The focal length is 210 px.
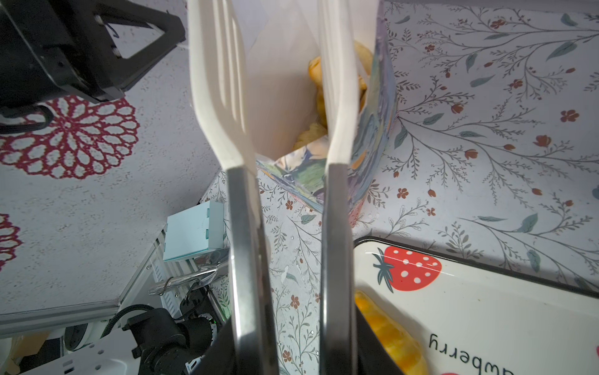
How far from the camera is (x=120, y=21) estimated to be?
0.179 m

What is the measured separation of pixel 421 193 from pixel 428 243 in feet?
0.224

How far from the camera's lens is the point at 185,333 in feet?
1.163

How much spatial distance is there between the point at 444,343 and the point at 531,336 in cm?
8.5

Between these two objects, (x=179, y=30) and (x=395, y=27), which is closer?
(x=179, y=30)

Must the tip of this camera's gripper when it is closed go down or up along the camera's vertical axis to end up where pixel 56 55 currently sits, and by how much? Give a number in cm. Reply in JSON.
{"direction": "up", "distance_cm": 12.6}

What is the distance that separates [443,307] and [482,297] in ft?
0.148

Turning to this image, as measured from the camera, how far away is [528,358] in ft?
0.739

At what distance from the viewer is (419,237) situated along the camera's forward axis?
1.002 feet

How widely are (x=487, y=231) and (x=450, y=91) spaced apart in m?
0.210

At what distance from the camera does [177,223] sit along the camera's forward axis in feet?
1.680

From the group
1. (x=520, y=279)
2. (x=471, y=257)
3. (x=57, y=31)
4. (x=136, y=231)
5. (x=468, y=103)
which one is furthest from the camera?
(x=136, y=231)

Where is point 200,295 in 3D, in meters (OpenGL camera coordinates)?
(-0.212, -0.231, -0.456)

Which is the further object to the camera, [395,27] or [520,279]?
[395,27]

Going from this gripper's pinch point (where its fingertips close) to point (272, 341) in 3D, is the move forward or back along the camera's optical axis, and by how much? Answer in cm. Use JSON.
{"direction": "back", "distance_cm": 3.5}

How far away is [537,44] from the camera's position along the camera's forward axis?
30.3 cm

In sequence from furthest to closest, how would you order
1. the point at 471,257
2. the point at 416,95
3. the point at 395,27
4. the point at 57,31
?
the point at 395,27 → the point at 416,95 → the point at 471,257 → the point at 57,31

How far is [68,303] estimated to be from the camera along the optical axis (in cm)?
52.6

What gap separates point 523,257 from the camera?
0.250 meters

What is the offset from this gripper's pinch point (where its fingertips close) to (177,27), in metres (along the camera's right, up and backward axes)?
(-0.110, 0.184, -0.099)

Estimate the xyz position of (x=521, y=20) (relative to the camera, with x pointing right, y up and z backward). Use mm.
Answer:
(344, 233, -321)

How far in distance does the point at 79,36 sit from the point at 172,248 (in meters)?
0.443

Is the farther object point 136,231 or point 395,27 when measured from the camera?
point 136,231

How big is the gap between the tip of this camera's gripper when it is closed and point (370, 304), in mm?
245

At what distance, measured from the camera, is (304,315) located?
352mm

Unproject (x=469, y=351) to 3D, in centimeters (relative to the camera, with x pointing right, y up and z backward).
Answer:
(20.4, -18.7, -24.7)

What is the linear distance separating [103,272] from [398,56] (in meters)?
0.848
